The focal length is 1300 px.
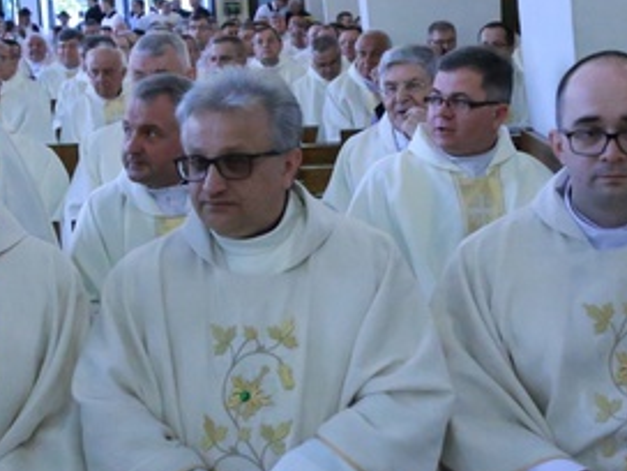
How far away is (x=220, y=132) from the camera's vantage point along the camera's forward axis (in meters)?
3.06

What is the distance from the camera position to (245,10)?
26.2 m

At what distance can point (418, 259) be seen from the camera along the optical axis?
4884 mm

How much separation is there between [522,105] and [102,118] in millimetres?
2992

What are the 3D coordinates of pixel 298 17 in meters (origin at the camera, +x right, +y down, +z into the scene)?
(-0.18, -2.65, 15.96)

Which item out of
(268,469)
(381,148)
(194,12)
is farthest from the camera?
(194,12)

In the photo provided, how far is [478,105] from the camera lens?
482 centimetres

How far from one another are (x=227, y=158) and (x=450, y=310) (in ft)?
2.38

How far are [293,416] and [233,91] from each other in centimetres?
79

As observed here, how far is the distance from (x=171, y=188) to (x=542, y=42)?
1600mm

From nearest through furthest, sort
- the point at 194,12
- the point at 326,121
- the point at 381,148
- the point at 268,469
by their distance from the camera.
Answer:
the point at 268,469
the point at 381,148
the point at 326,121
the point at 194,12

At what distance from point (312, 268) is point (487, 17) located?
8.59 m

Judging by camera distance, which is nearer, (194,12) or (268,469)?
(268,469)

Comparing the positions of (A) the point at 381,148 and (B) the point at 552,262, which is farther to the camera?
(A) the point at 381,148

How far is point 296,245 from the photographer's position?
3181 mm

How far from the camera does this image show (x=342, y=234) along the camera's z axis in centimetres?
325

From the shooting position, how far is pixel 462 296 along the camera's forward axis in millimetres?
3328

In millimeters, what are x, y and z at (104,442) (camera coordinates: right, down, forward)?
(-480, 476, 3006)

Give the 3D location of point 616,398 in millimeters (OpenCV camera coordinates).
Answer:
(740, 397, 3146)

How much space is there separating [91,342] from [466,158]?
7.21 ft

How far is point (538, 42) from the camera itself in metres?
5.14

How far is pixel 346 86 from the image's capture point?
10022 millimetres
